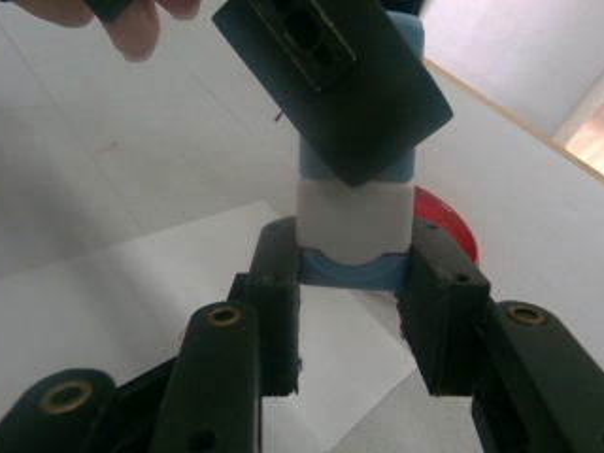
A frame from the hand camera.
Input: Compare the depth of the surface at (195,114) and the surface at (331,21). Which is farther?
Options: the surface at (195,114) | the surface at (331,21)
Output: the surface at (195,114)
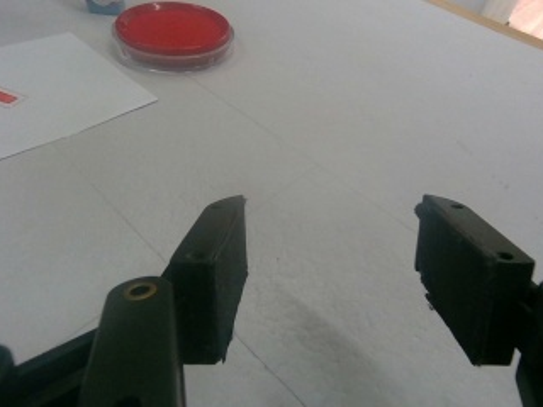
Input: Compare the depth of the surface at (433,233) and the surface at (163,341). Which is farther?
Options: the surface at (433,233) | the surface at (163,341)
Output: the surface at (433,233)
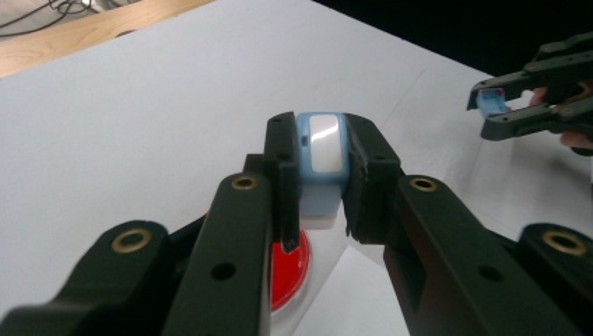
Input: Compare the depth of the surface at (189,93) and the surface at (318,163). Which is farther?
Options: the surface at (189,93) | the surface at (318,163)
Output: the surface at (189,93)
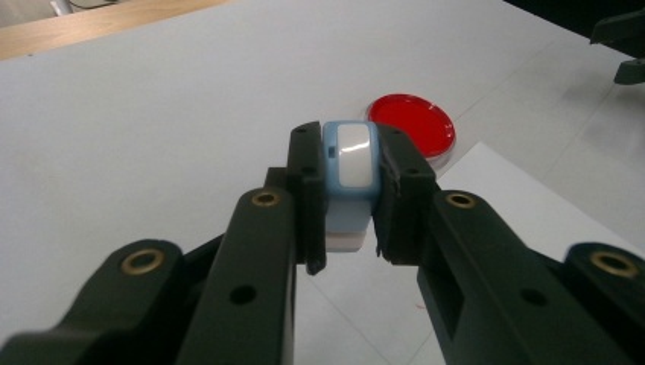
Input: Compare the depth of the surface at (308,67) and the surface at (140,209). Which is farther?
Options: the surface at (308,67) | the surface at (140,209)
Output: the surface at (308,67)
